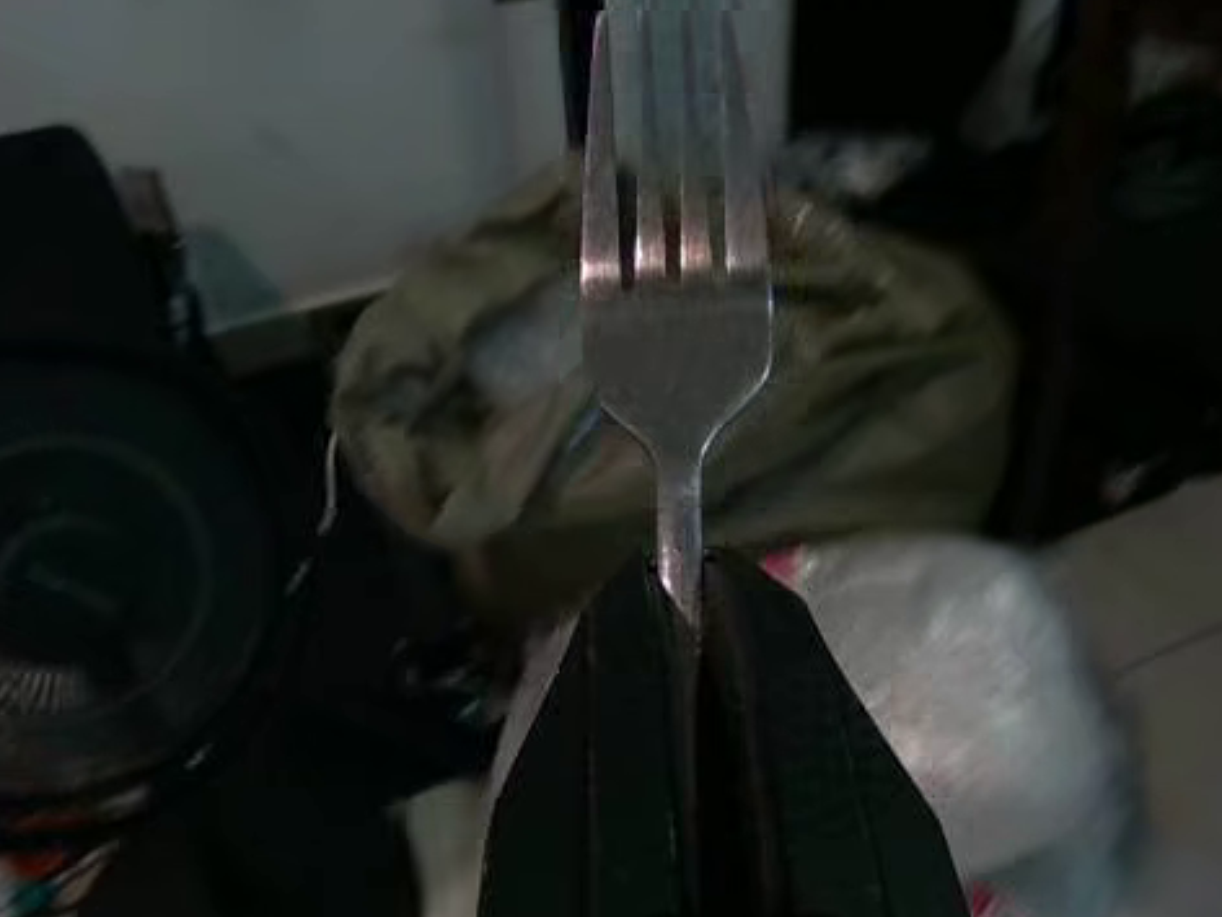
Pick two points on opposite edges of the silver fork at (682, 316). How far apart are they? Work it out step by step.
Real size ≈ 2.2 cm
Edges: (583, 316), (770, 316)
Apparent size = 770 - 583 = 187 px
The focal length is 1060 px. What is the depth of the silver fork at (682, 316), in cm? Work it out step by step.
Distance from the camera = focal length · real size / apparent size = 1060 · 2.2 / 187 = 12.5 cm
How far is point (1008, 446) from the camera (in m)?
1.00
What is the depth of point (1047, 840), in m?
0.75
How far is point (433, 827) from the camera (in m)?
1.04
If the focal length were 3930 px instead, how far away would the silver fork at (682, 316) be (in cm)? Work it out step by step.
Distance from the camera = focal length · real size / apparent size = 3930 · 2.2 / 187 = 46.2 cm
